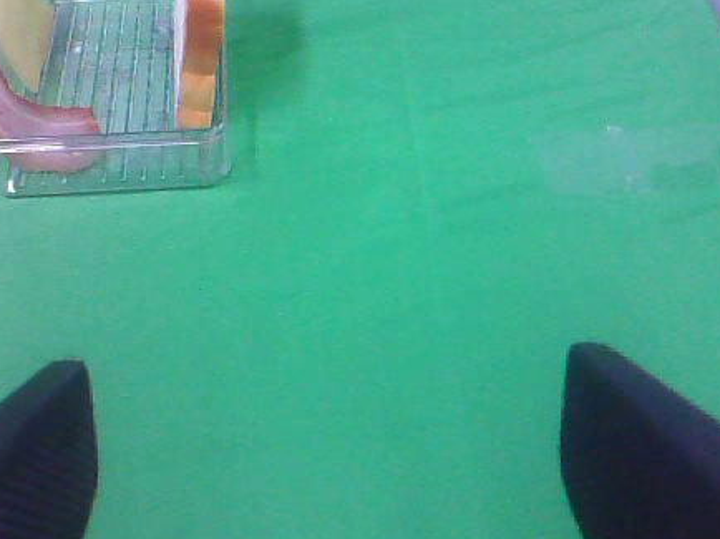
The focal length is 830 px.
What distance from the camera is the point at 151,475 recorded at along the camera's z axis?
1.201 ft

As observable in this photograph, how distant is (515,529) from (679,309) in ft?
0.480

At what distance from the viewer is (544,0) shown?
1.872 ft

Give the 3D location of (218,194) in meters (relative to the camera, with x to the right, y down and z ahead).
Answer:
(-0.079, -0.041, 0.457)

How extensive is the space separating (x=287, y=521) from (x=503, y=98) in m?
0.287

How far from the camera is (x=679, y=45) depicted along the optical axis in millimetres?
549

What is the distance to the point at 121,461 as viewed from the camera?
14.51 inches

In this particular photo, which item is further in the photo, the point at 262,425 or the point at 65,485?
the point at 262,425

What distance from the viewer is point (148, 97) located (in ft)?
1.631

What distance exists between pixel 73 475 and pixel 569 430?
6.8 centimetres

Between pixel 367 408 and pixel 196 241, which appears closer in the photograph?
pixel 367 408

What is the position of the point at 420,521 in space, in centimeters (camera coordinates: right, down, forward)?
(2.5, 10.5, 36.2)

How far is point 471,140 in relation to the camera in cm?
49.1

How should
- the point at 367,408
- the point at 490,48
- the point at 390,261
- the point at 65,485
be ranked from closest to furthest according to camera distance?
1. the point at 65,485
2. the point at 367,408
3. the point at 390,261
4. the point at 490,48

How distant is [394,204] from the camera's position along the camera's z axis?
0.459 m

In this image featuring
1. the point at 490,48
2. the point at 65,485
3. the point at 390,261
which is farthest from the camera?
the point at 490,48

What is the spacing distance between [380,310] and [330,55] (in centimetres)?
19.5

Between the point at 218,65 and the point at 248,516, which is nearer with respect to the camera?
the point at 248,516

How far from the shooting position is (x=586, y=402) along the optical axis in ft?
0.373

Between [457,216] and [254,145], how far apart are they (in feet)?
0.410

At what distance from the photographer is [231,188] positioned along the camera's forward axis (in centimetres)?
46.0

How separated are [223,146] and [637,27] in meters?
0.298

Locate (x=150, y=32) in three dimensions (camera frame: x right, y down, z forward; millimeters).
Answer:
(-138, -156, 532)
